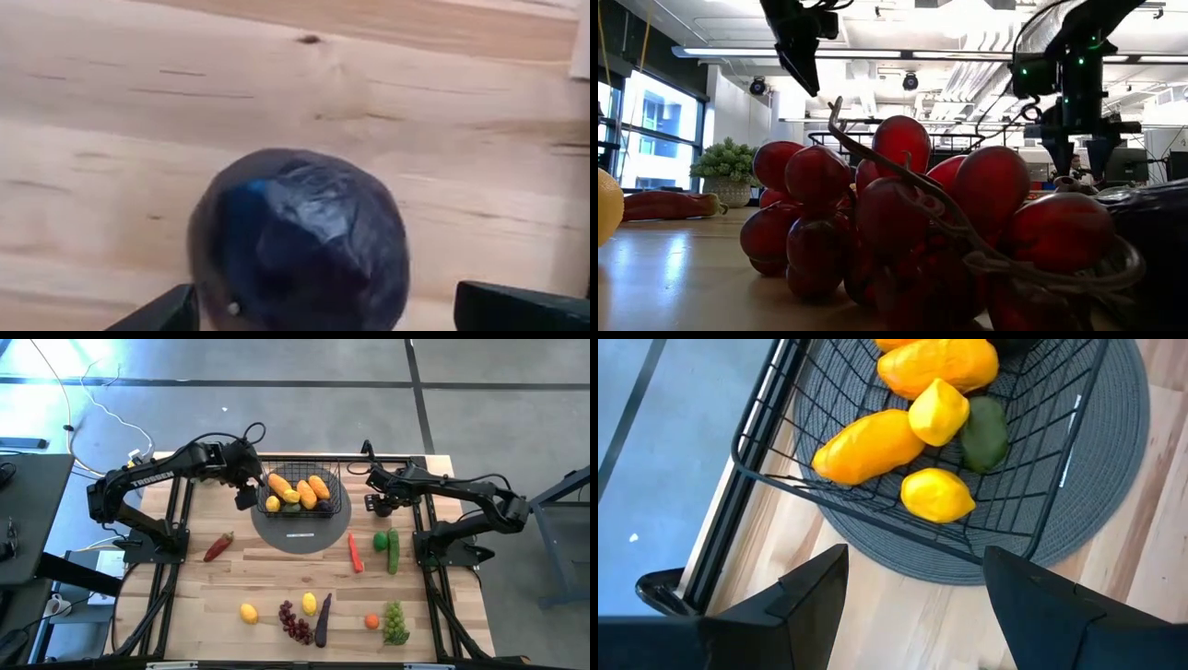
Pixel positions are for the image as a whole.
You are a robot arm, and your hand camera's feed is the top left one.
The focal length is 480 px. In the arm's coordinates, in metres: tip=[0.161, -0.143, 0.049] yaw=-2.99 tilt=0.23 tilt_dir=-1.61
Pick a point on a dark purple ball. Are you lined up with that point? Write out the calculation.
Dark purple ball: at (299, 263)
Spot straight below the gripper: (324, 291)
Gap right in the image ≈ -0.007 m
Gap up in the image ≈ 0.007 m
Image right, in the arm's axes = (cos(yaw), sin(yaw)) = (cos(-2.99), sin(-2.99)) = (-0.989, -0.151)
Image up, in the arm's axes = (-sin(yaw), cos(yaw)) = (0.151, -0.989)
Move = gap right * image right + gap up * image up = -0.007 * (-0.989, -0.151) + 0.007 * (0.151, -0.989) = (0.008, -0.006) m
Goal = tip + move = (0.161, -0.143) + (0.008, -0.006) = (0.169, -0.149) m
Distance to move = sqrt(0.008^2 + (-0.006)^2) = 0.010 m
Lined up (within 0.02 m)? 0.010 < 0.02, so yes
